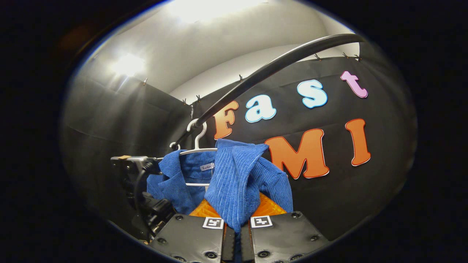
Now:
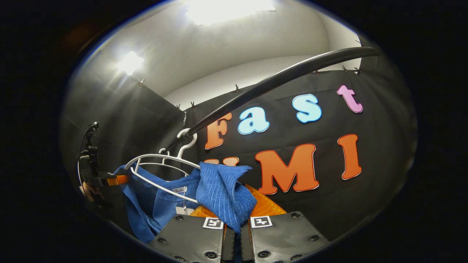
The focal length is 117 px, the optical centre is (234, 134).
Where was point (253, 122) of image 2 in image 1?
[260, 110]
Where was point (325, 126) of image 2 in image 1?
[331, 111]
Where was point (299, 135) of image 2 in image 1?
[306, 121]
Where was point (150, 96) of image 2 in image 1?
[155, 94]
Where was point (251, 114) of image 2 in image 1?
[257, 102]
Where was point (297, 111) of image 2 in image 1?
[303, 97]
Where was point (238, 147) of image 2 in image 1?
[247, 135]
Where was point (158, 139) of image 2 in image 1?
[168, 134]
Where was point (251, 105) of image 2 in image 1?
[257, 93]
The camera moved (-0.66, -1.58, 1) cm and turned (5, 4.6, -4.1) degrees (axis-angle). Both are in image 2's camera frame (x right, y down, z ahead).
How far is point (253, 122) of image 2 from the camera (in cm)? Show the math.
In image 1: (260, 110)
Lens distortion: small
With the camera's turn undone = (260, 110) rotated by (-5, -4.6, 4.1) degrees = (251, 122)
Disparity in x = 251 - 253 = -2 px, too small to triangulate
Depth ≈ 86.4 cm
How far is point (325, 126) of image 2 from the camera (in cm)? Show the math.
In image 1: (331, 111)
Lens distortion: too large to triangulate
Depth ≈ 58.7 cm
